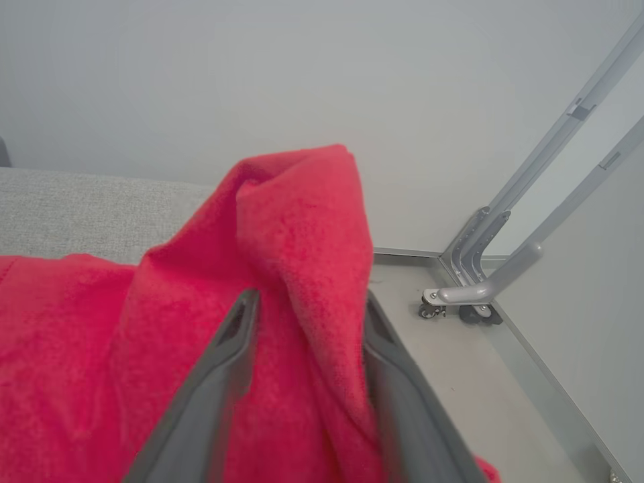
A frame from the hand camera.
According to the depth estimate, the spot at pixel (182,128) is 507 mm from the camera.
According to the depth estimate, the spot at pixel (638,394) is 480 mm from the camera.
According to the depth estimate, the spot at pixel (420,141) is 638 mm from the camera.
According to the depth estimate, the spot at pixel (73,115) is 454 mm from the camera.
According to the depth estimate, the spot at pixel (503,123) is 650 mm from the camera.
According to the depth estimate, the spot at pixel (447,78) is 565 mm from the camera.
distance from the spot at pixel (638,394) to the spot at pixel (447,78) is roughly 557 mm
